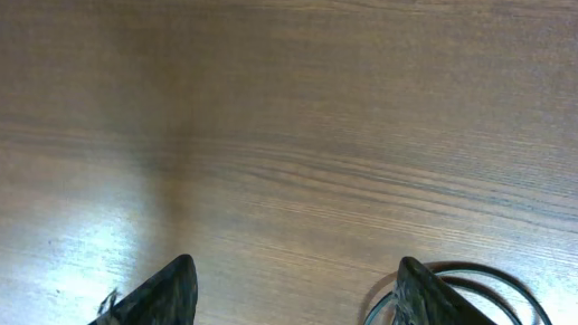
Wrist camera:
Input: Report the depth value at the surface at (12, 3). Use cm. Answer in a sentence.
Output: The depth of the surface at (12, 3) is 40.1 centimeters.
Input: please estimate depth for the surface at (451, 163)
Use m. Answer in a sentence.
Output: The surface at (451, 163) is at a depth of 0.311 meters.
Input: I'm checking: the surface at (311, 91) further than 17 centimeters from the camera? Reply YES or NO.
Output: YES
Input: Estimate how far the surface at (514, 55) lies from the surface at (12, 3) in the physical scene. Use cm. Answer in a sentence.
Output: The surface at (12, 3) and the surface at (514, 55) are 51.3 centimeters apart.
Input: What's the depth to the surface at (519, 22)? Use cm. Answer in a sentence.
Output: Relative to the camera, the surface at (519, 22) sits at a depth of 27.9 centimeters.
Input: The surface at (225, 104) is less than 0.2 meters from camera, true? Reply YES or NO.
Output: NO
